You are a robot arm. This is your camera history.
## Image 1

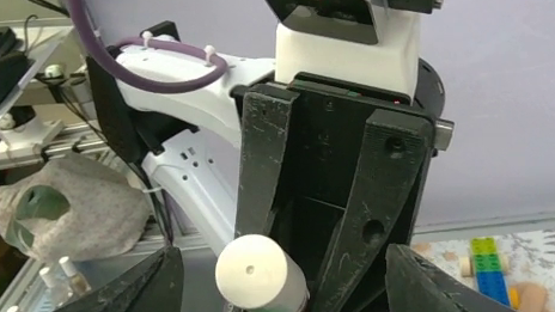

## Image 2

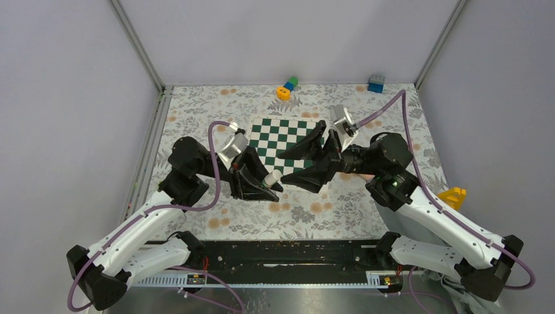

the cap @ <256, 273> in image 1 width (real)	2.2 centimeters
